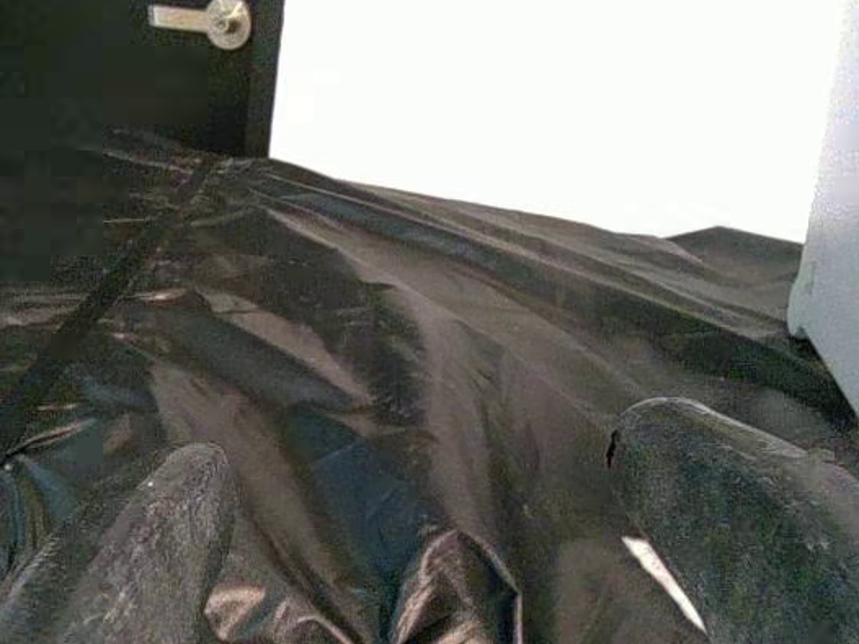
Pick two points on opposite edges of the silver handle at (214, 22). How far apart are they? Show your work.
Real size ~ 12.4 cm
Opposite edges: (149, 22), (250, 22)
Apparent size = 250 - 149 = 101 px
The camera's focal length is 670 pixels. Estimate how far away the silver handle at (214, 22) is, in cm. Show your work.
Distance = focal length * real size / apparent size = 670 * 12.4 / 101 = 82.3 cm
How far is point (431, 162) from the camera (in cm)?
81.8
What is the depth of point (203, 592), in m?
0.091
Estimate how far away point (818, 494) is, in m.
0.069
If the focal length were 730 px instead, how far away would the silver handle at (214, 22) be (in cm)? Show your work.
Distance = focal length * real size / apparent size = 730 * 12.4 / 101 = 89.6 cm
